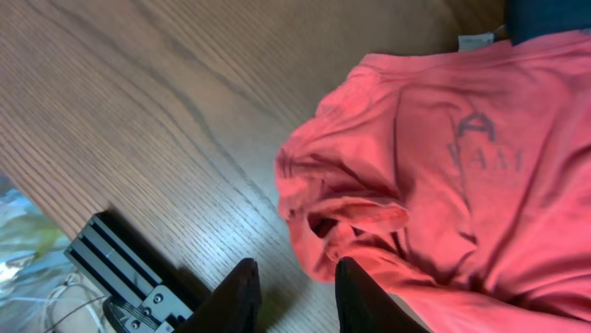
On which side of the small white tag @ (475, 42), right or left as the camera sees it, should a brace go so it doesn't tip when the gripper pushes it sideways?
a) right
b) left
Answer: a) right
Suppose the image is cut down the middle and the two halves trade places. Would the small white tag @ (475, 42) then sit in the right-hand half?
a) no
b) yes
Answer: a) no
